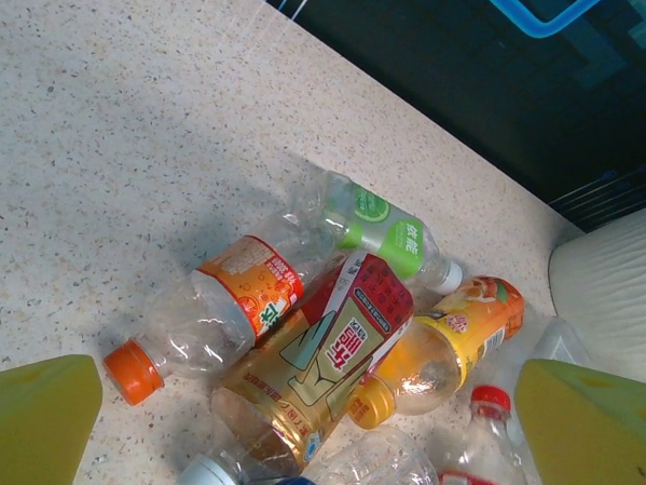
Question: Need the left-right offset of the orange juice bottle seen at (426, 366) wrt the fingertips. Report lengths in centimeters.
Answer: right by 8.5

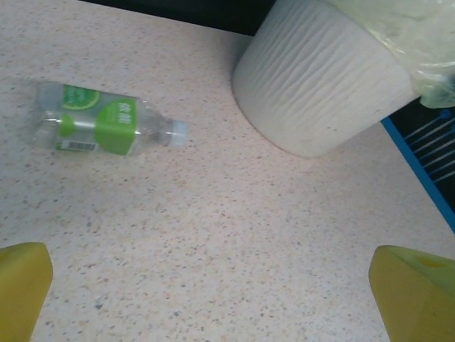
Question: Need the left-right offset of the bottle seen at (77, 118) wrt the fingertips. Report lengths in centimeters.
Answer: left by 12.5

